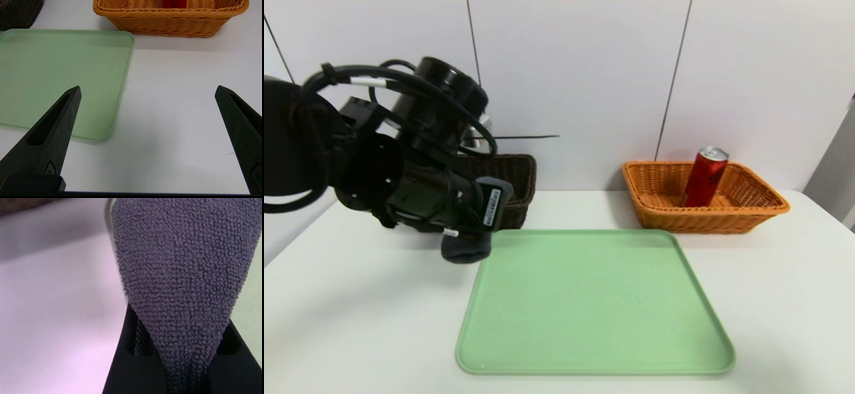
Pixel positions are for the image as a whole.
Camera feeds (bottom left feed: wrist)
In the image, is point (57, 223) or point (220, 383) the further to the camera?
point (57, 223)

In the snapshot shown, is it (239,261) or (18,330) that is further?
(18,330)

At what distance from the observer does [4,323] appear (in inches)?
11.68

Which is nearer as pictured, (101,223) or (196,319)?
(196,319)

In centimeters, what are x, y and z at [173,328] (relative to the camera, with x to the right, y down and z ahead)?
(1.3, 1.0, 8.1)

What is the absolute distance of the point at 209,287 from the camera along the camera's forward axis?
0.267ft

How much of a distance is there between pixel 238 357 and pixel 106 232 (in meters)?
0.232

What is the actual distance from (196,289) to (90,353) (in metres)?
0.222

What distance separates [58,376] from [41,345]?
3.8cm

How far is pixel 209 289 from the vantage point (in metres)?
0.081

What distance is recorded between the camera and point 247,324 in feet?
0.866

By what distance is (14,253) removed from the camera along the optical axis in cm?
29.9

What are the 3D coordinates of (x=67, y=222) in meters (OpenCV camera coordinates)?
(-0.070, -0.082, 0.293)

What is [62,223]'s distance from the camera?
294 millimetres

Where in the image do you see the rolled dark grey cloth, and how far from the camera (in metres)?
(189,258), 0.084 metres

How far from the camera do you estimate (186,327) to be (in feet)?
0.264

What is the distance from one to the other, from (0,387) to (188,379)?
0.905 ft

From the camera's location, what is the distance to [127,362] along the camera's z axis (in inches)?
3.29
